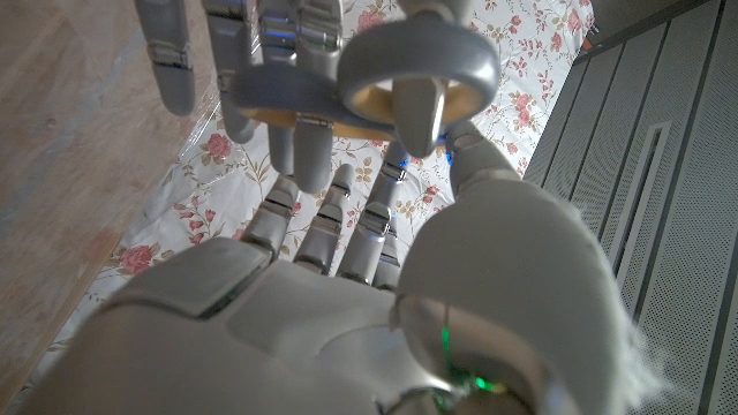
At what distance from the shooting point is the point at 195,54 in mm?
385

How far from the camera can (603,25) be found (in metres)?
1.703

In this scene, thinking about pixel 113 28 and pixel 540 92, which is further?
pixel 540 92

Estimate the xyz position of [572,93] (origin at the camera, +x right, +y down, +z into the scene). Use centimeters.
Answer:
(141.5, -80.7, 182.3)

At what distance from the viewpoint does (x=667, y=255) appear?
1.013 m

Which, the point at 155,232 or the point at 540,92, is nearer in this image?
the point at 155,232

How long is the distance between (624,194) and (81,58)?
1785 millimetres

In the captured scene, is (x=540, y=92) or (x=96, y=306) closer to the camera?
(x=96, y=306)

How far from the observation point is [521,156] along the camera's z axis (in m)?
0.872

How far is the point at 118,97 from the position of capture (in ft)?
0.950

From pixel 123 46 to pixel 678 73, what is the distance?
2.130 m

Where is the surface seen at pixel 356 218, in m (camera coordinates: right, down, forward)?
(-0.045, 0.005, 0.692)

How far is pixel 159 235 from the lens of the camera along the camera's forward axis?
529mm

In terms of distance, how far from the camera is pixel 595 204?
1334mm

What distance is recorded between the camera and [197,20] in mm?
349

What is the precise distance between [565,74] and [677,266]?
2.632 ft

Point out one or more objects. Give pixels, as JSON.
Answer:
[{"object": "scissors", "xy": [404, 70]}]

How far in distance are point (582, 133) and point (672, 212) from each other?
2.366ft
